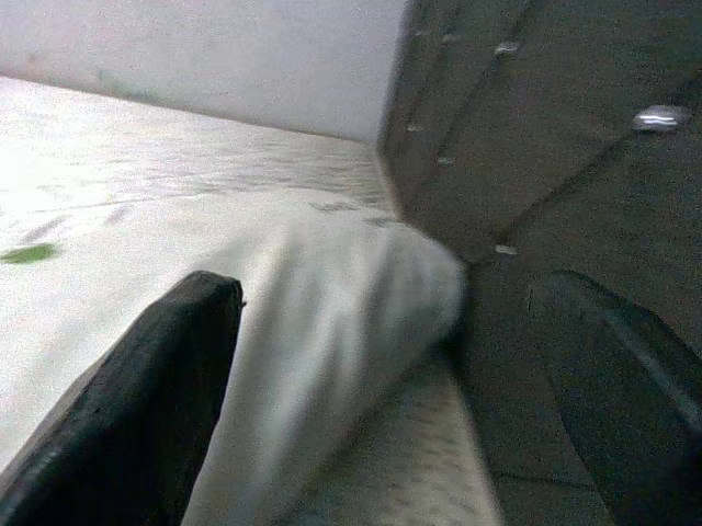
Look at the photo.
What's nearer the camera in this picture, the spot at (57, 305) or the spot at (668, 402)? the spot at (668, 402)
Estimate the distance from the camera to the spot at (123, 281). 300 mm
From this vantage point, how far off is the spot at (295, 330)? 309 mm
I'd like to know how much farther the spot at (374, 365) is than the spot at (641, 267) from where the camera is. 88 mm
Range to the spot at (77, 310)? 275 mm
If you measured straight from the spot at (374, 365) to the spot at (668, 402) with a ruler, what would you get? 300 mm
